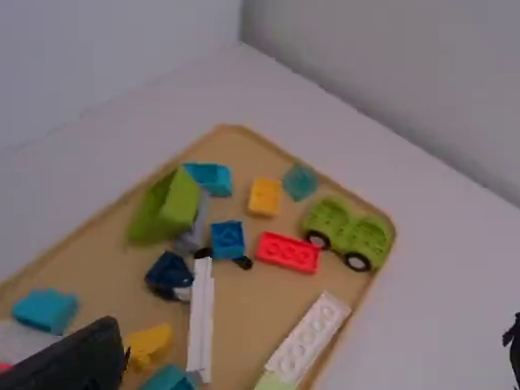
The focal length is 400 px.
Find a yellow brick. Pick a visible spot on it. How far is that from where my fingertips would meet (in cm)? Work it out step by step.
Where the fingertips would meet: pixel (318, 337), depth ≈ 9.5 cm
Yellow brick: pixel (264, 197), depth ≈ 44.6 cm
Forward = object depth − fingertip depth = 44.6 − 9.5 = 35.1 cm
Right of the fingertips ≈ -5.9 cm
Down from the fingertips ≈ -2.9 cm
Total distance = √(forward² + right² + down²) = √(35.1² + (-5.9)² + (-2.9)²) = 35.7 cm
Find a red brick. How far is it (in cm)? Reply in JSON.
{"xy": [287, 252], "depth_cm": 42.2}
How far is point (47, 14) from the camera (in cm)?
38.8
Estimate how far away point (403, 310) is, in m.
0.424
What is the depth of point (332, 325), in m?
0.381
